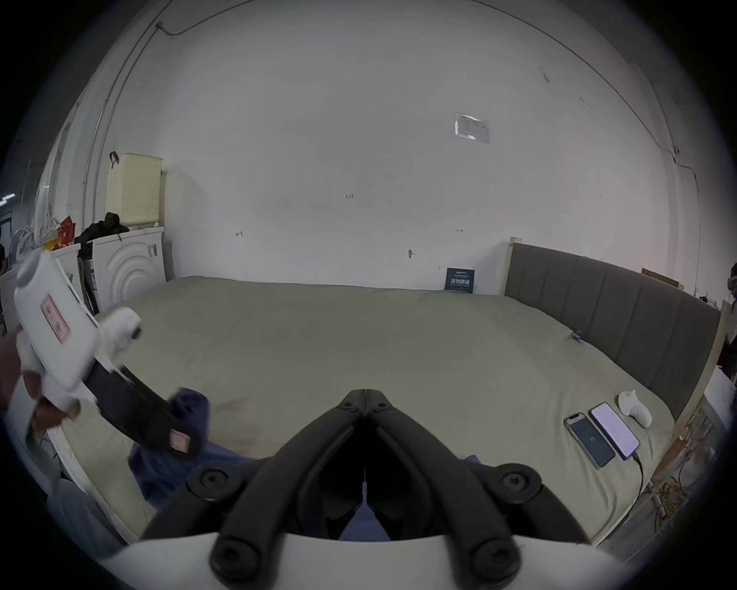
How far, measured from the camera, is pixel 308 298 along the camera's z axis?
893mm

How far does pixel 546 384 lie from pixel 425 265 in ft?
2.897

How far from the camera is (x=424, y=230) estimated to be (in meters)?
1.110

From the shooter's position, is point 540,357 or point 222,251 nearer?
point 540,357

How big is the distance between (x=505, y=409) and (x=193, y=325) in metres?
0.860

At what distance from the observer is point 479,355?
1.688 feet

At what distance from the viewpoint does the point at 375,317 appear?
0.736m

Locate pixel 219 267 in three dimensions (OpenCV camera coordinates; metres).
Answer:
(-0.934, -0.178, 1.155)

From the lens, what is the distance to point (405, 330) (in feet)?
2.116

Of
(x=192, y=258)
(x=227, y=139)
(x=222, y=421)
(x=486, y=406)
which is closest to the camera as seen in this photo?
(x=222, y=421)

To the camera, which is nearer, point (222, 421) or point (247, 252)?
point (222, 421)

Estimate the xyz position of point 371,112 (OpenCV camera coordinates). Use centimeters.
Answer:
(1.5, -99.2, 91.0)

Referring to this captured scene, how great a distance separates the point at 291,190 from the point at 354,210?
362 millimetres

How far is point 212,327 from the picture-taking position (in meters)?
0.559

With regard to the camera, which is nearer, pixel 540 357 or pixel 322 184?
pixel 540 357

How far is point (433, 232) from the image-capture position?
1.113 m

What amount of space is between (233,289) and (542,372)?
1255 millimetres

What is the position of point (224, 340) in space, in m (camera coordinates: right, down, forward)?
(-0.389, 0.120, 0.498)

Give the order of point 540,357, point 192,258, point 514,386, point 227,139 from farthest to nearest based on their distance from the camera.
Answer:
point 192,258 → point 227,139 → point 540,357 → point 514,386

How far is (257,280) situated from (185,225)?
685 mm

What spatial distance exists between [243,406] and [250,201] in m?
1.136

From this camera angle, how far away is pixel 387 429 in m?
0.072

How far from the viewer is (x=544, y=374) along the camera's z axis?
15.90 inches
